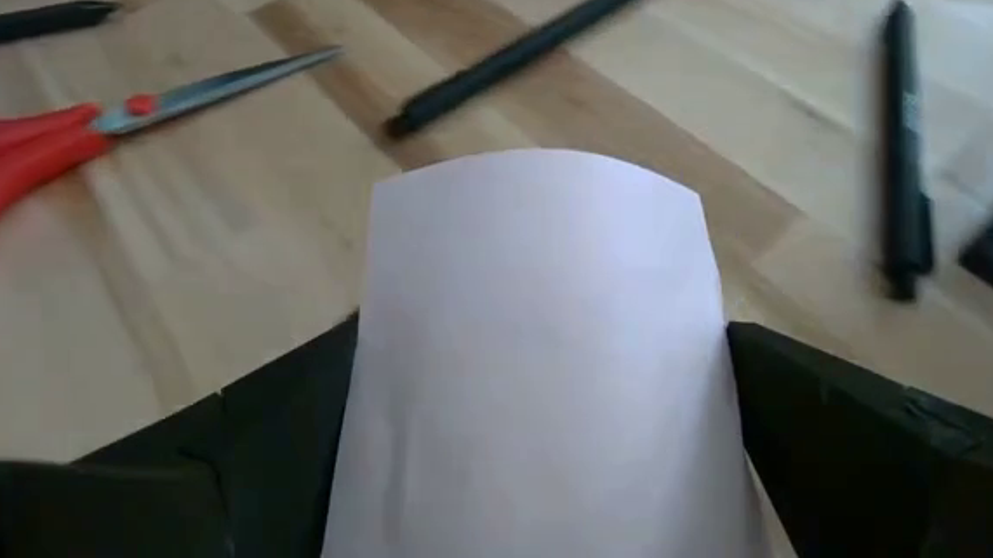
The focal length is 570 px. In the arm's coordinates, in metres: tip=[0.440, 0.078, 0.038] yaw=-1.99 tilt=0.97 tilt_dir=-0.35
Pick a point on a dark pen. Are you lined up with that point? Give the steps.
Dark pen: pixel (908, 216)
Going straight down, the gripper lands at: (551, 344)
Offset right in the picture ≈ 0.111 m
Offset up in the picture ≈ 0.059 m
Picture right, in the arm's axes = (cos(yaw), sin(yaw)) = (cos(-1.99), sin(-1.99)) = (-0.407, -0.913)
Picture up, in the arm's axes = (-sin(yaw), cos(yaw)) = (0.913, -0.407)
Move = offset right × picture right + offset up × picture up = 0.111 × (-0.407, -0.913) + 0.059 × (0.913, -0.407) = (0.009, -0.125) m
Goal = tip + move = (0.440, 0.078) + (0.009, -0.125) = (0.449, -0.047) m
Distance to move = √(0.009² + (-0.125)²) = 0.125 m
Lined up (within 0.02 m)? 0.125 ≥ 0.02, so no
